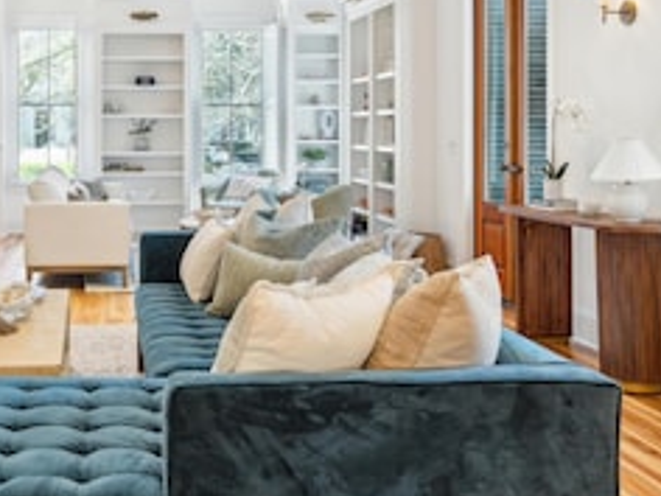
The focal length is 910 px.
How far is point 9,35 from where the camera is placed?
9496mm

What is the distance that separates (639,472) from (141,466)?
211cm

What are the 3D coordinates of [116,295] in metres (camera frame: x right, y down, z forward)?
(-1.55, 0.34, 6.47)

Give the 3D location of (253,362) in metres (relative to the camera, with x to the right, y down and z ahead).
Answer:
(-0.18, 0.25, 2.10)

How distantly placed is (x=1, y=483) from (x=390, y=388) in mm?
859

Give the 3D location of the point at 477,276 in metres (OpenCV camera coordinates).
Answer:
(0.33, 0.06, 2.32)

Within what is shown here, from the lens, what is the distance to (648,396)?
4562mm

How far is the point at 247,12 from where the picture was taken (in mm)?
10050

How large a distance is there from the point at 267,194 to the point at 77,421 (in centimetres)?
464

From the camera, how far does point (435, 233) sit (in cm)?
754

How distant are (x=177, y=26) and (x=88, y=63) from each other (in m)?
1.07

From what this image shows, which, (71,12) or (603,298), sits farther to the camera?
(71,12)

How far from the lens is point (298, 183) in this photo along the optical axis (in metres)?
9.11

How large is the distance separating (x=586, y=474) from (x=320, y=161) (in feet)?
25.8

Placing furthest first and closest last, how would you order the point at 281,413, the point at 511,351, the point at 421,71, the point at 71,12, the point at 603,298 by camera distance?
1. the point at 71,12
2. the point at 421,71
3. the point at 603,298
4. the point at 511,351
5. the point at 281,413

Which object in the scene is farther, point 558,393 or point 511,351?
point 511,351

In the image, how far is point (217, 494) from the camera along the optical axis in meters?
1.95

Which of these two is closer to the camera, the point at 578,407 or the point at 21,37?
the point at 578,407

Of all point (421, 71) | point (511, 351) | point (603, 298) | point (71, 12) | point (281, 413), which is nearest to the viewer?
point (281, 413)

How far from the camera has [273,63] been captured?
10186mm

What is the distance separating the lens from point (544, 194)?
230 inches

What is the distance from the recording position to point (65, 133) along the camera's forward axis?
9.85 meters

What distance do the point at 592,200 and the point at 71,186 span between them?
4034mm
